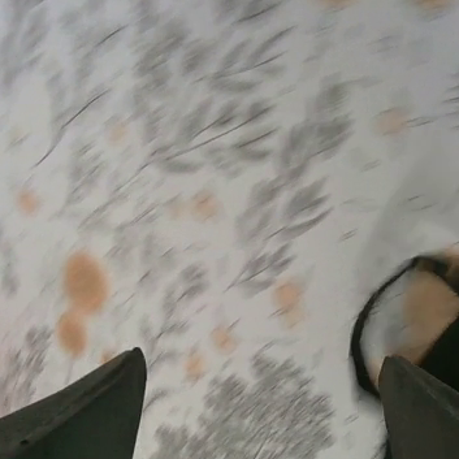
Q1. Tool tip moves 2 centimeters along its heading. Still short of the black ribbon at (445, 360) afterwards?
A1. yes

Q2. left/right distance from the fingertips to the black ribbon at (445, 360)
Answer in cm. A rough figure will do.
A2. right by 8 centimeters

